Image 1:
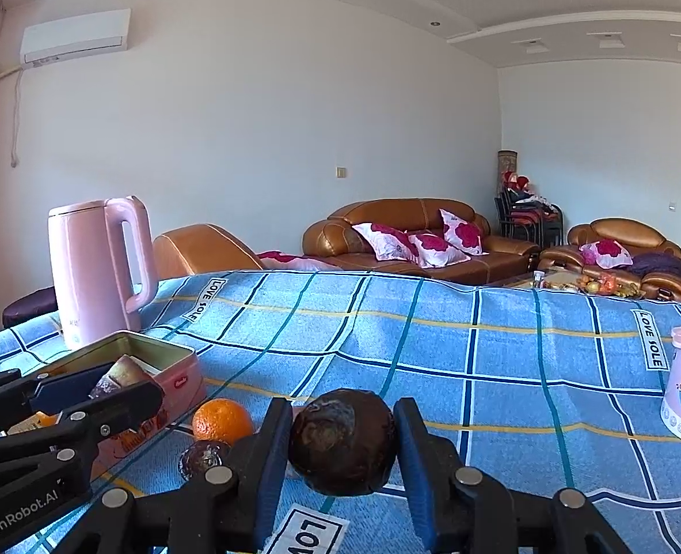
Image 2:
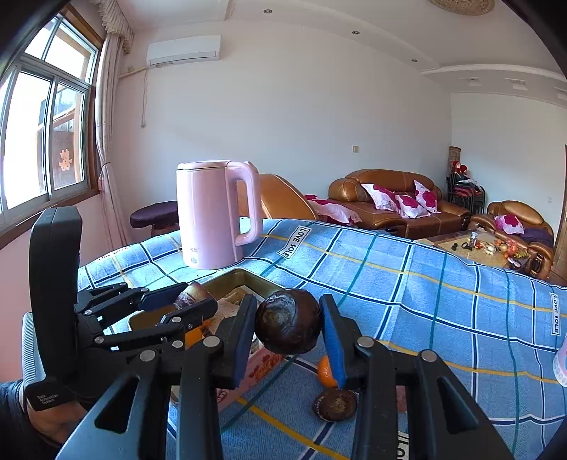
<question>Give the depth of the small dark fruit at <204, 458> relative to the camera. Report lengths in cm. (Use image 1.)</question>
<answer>20 cm</answer>
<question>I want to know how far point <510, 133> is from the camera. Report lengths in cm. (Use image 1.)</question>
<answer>397 cm</answer>
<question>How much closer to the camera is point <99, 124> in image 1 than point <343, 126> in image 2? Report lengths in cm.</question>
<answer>58 cm</answer>
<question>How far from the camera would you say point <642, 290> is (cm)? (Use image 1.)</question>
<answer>198 cm</answer>
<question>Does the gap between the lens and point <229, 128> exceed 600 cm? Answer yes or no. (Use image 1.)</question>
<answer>no</answer>
